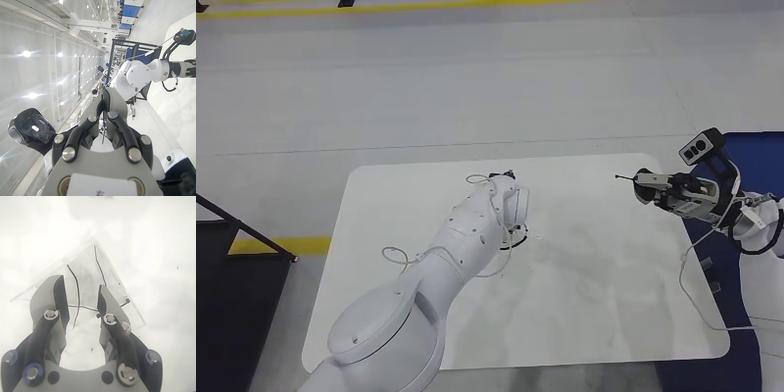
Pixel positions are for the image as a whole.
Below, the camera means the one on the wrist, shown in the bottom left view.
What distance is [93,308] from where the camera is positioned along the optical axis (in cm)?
16.8

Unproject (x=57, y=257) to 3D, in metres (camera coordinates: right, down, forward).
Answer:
(-0.043, -0.040, 0.132)

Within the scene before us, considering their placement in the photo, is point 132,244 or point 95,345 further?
point 95,345

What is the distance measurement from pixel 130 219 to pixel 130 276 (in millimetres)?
59

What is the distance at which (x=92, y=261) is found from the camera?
0.450ft

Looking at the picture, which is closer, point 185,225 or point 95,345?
point 185,225

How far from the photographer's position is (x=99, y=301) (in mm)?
120

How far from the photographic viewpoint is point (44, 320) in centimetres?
7.5

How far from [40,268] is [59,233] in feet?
0.15

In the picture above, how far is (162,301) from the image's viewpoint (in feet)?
0.56

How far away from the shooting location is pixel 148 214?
4.67 inches

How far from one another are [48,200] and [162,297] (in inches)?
6.51

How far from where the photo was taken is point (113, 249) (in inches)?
5.24

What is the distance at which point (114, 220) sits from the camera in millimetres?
119

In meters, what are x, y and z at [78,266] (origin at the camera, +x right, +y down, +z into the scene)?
(-0.022, -0.030, 0.139)

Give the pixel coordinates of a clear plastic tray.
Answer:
(131, 310)

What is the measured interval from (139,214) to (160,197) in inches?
0.86

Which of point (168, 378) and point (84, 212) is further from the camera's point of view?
point (168, 378)
